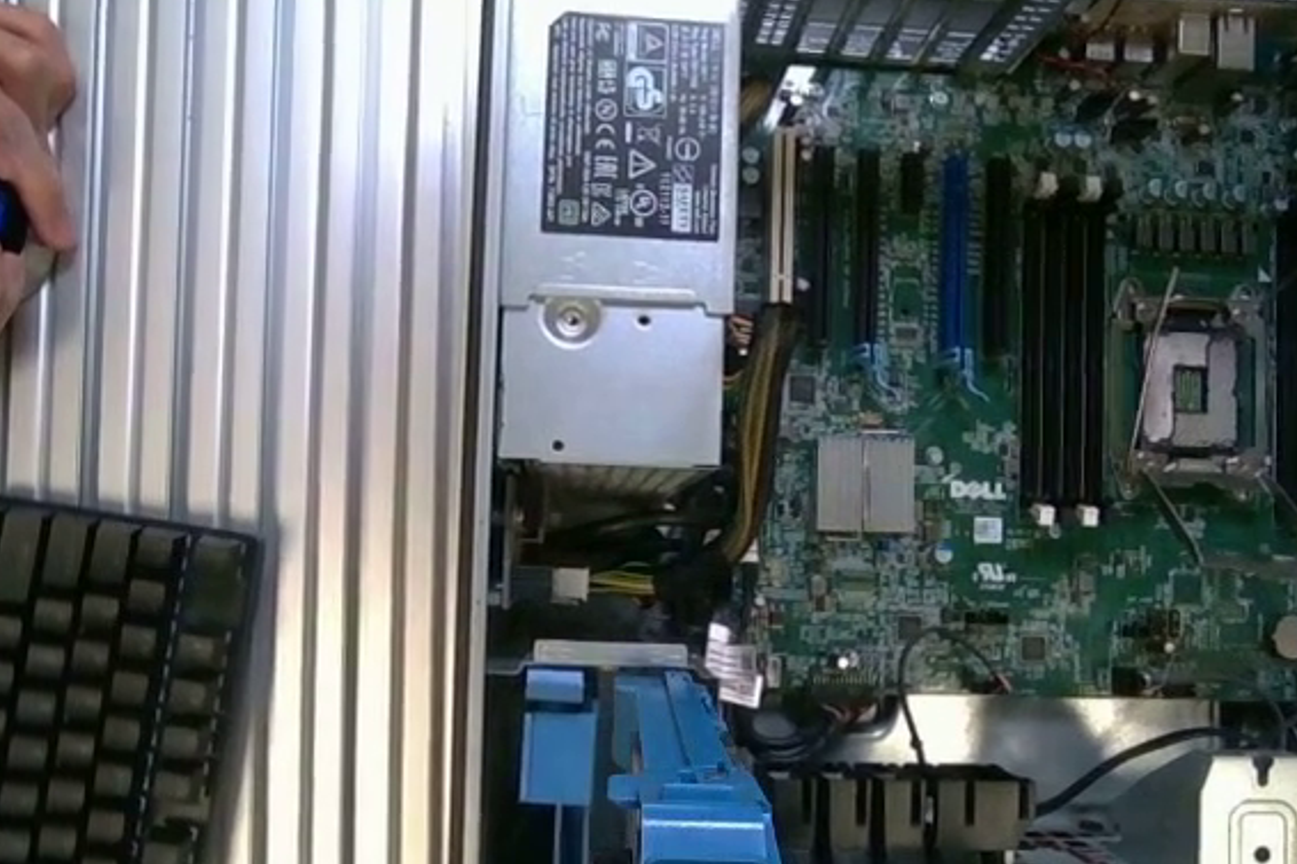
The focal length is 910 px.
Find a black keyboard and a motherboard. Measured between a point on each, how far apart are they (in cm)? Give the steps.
Black keyboard: at (92, 629), depth ≈ 36.7 cm
Motherboard: at (1071, 441), depth ≈ 40.4 cm
Difference across the image ≈ 42.7 cm
Depth difference = 40.4 - 36.7 = 3.7 cm
Distance = √(difference across the image² + depth difference²) = √(42.7² + 3.7²) = 42.9 cm
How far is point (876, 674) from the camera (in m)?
0.398
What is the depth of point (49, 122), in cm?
39.5
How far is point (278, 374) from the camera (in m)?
0.411
